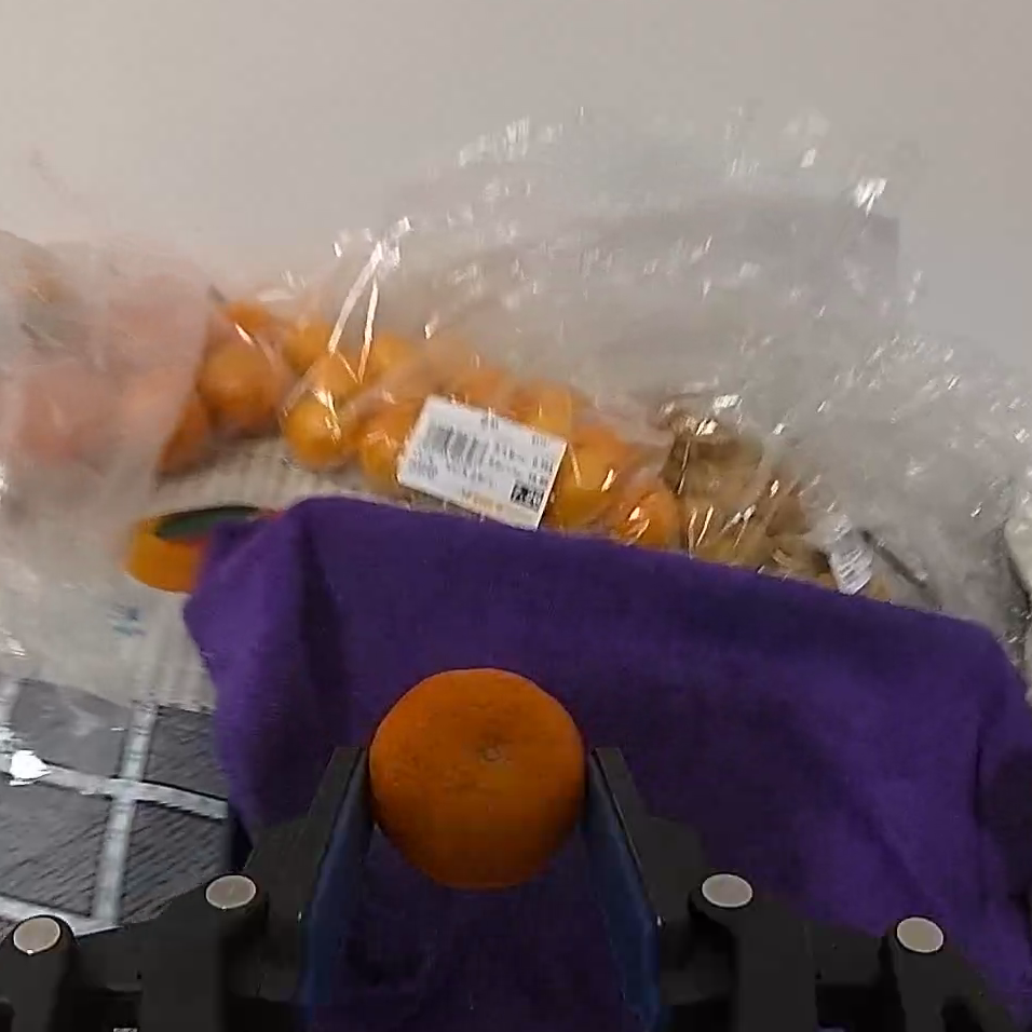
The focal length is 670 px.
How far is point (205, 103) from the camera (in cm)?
21.5
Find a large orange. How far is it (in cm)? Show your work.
Pixel: (477, 756)
Endpoints: (411, 861), (542, 689)
Size in the image = sqrt((542 - 411)^2 + (861 - 689)^2) = 216 px
Actual size: about 3.8 cm
Depth = focal length * actual size / size in the image = 670 * 3.8 / 216 = 11.8 cm
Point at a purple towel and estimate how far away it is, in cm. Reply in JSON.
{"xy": [850, 751], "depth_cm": 22.6}
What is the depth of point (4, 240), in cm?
15.9
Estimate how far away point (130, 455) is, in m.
0.174
